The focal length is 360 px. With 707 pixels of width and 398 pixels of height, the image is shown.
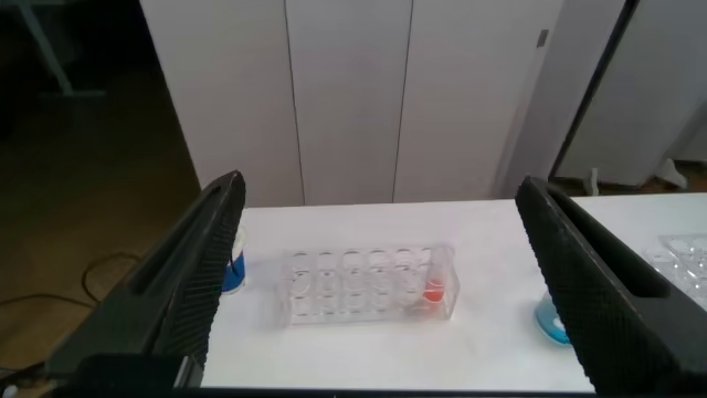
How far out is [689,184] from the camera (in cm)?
178.4

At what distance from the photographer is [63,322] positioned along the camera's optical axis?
1352 millimetres

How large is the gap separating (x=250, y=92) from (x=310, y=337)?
0.927m

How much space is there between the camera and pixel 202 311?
0.088 metres

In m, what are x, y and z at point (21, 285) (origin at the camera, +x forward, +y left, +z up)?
(1.483, 1.366, -0.370)

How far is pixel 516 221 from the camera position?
649mm

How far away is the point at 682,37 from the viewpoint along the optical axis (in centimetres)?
133.3

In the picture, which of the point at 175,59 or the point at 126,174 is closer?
the point at 175,59

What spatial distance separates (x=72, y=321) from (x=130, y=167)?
3.387 feet

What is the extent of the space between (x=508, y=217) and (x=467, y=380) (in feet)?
1.073

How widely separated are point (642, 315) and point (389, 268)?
0.425 metres

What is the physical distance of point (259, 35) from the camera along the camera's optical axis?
108.4 centimetres

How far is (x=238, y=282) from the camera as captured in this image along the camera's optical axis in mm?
528

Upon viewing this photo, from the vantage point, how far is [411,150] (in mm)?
1366

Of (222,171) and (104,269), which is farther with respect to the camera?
(104,269)

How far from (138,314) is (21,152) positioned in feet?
9.804

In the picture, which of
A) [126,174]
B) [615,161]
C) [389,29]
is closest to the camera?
[389,29]

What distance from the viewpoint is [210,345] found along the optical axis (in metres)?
0.472

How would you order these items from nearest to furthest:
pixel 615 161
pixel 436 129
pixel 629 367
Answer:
1. pixel 629 367
2. pixel 436 129
3. pixel 615 161

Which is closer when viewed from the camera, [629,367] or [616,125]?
[629,367]

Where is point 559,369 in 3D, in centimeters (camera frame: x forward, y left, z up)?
(44.4, -26.7, -21.6)

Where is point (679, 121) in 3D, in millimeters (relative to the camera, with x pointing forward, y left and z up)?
(1520, -1432, 329)

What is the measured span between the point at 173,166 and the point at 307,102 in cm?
124.6
